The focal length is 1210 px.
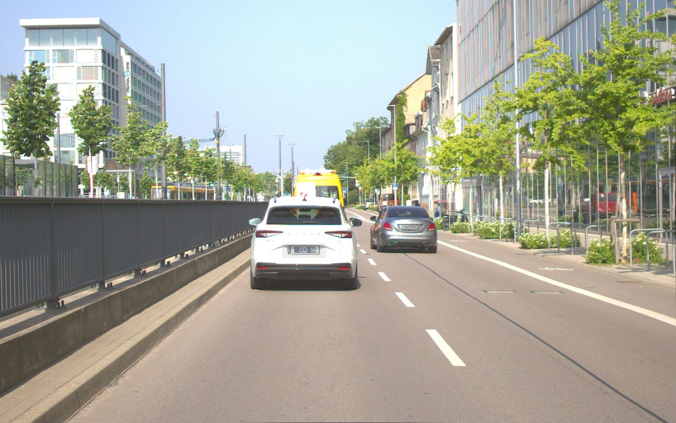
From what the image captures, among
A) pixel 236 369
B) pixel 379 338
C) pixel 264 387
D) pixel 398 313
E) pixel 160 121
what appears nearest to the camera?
pixel 264 387

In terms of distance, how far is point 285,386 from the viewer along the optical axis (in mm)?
9989

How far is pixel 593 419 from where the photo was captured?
8.69 meters

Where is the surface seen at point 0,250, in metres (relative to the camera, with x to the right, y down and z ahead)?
(-2.46, 0.32, 8.83)

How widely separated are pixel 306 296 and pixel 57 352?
9.72m

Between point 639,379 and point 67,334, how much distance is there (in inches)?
196

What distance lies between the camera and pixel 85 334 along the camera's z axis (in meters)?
10.9

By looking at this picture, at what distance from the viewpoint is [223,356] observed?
11.8 m

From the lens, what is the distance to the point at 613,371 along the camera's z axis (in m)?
11.1

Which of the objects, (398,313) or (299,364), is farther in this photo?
(398,313)

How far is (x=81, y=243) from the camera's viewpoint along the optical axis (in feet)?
38.2

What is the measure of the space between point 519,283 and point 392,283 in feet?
8.08

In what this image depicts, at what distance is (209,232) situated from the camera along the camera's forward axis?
23.2 metres

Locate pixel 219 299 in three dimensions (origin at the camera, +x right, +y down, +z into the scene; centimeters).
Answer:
(-176, 139, 1825)

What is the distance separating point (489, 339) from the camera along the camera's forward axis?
1345 centimetres

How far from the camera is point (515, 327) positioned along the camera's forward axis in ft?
48.4

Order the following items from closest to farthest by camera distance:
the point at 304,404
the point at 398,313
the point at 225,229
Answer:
the point at 304,404
the point at 398,313
the point at 225,229

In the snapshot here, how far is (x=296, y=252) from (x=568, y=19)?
39.4 metres

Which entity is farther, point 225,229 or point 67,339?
point 225,229

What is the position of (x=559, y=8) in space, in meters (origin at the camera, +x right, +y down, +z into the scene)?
(10.79, -9.51, 58.17)

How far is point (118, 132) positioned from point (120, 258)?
37504 millimetres

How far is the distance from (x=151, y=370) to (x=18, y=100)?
98.6ft
